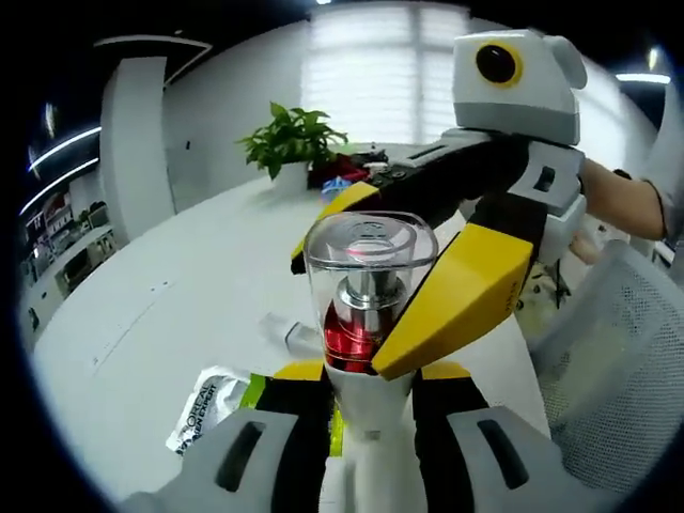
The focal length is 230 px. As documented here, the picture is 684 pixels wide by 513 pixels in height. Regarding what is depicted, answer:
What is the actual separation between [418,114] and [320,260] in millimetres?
2195

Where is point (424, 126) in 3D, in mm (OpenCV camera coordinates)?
(556, -1248, 1764)

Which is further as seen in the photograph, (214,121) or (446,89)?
(214,121)

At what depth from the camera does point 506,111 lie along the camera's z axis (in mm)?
82

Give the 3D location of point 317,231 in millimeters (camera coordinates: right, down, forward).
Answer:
(-15, -10, 72)

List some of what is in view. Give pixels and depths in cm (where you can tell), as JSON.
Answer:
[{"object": "clear tube", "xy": [294, 335]}, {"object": "flat printed sachet", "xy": [208, 401], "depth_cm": 14.9}, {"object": "white worktop", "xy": [160, 321]}, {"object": "green potted plant", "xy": [291, 139], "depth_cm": 64.5}]

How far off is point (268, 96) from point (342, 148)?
1308mm

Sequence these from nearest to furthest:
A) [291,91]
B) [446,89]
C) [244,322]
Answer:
[244,322] → [446,89] → [291,91]

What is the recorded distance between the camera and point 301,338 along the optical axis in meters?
0.201

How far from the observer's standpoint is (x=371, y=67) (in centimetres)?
152.7

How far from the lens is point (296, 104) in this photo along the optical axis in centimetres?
176.6

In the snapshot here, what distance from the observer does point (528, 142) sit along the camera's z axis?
85 millimetres

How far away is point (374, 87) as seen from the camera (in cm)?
163.4

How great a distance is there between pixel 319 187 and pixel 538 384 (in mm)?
922

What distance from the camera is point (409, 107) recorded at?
5.564 feet

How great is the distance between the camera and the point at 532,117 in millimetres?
71

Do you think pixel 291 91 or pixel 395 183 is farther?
pixel 291 91

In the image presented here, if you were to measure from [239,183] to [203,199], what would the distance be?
2.199ft
